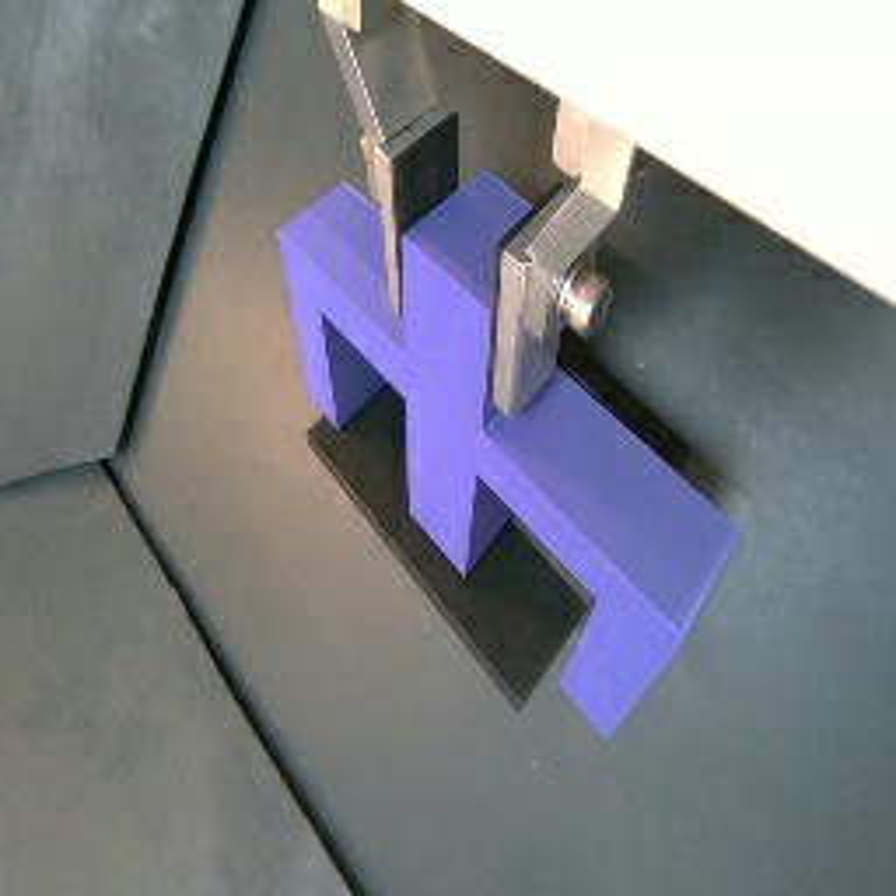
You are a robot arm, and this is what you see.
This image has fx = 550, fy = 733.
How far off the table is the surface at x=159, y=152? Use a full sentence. Relative to the table, the height of the surface at x=159, y=152 is 0.022 meters.
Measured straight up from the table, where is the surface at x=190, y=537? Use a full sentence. The surface at x=190, y=537 is 0.000 meters above the table.
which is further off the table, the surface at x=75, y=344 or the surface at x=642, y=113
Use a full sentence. The one that's higher is the surface at x=642, y=113.
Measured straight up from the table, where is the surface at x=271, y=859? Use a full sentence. Measured up from the table, the surface at x=271, y=859 is at 0.024 meters.
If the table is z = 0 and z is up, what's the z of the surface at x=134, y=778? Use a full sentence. Relative to the table, the height of the surface at x=134, y=778 is 0.049 meters.
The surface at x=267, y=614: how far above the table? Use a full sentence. Relative to the table, the height of the surface at x=267, y=614 is 0.000 meters.
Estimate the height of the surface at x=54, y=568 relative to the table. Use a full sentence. Relative to the table, the height of the surface at x=54, y=568 is 0.041 meters.
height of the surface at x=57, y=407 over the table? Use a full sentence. Measured up from the table, the surface at x=57, y=407 is at 0.033 meters.
